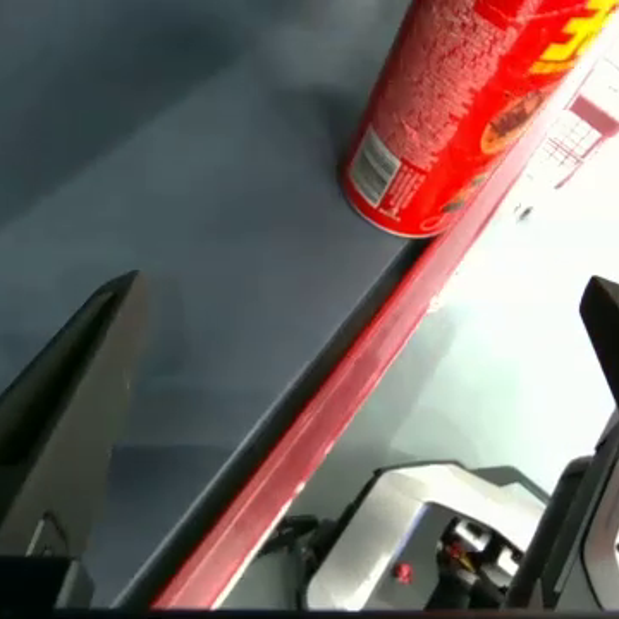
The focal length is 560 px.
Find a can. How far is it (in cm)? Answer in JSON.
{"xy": [485, 54], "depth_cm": 19.6}
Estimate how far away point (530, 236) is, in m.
1.565
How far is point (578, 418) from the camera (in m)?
1.274
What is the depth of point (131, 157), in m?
0.265
